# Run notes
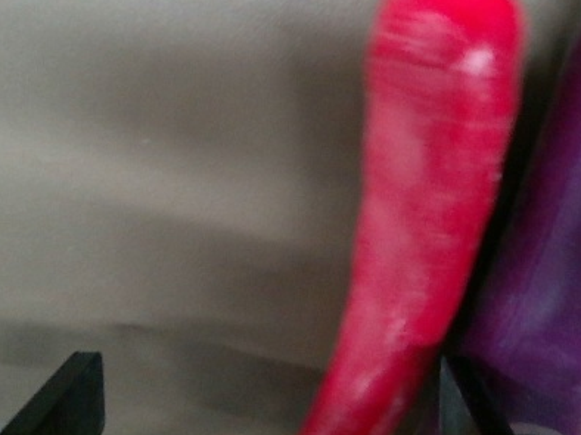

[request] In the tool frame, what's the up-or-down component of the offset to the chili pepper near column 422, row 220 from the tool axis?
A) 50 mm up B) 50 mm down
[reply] A)
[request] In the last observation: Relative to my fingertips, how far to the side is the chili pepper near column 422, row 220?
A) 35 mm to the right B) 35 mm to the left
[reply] A)
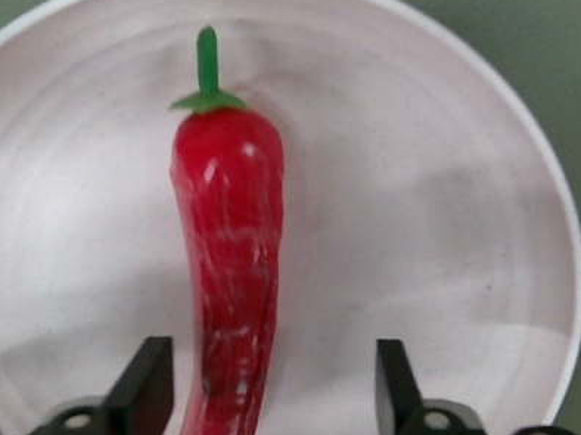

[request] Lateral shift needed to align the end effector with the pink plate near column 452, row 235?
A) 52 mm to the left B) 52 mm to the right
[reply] B)
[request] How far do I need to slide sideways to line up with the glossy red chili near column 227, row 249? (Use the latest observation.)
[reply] 11 mm to the left
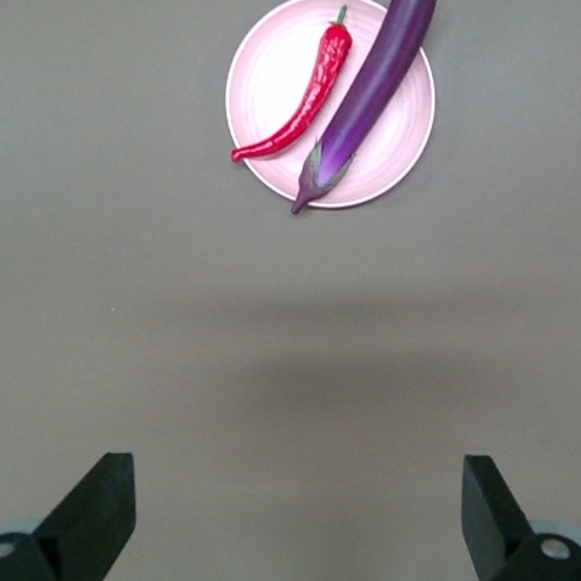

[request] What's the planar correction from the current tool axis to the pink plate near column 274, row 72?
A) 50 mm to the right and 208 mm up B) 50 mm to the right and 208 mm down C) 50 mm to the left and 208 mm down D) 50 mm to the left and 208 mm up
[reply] D)
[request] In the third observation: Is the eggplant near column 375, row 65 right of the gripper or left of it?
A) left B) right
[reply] B)
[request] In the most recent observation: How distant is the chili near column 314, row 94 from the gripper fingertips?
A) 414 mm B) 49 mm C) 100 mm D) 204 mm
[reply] A)
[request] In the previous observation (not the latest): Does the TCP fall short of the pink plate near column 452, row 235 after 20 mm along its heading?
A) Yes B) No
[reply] B)
